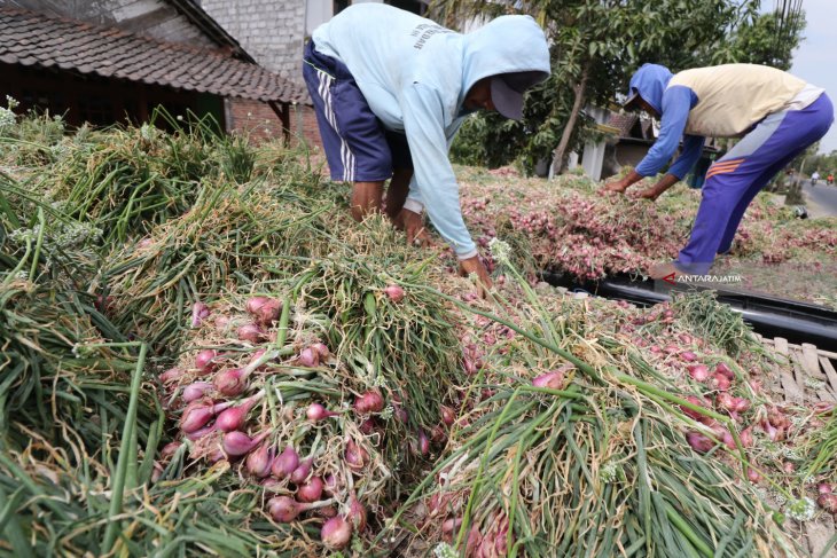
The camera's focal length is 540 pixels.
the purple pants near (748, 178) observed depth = 98.0 inches
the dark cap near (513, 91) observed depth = 67.0 inches
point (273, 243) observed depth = 54.9 inches
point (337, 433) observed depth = 40.5 inches
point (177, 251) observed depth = 50.5 inches
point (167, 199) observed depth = 58.0 inches
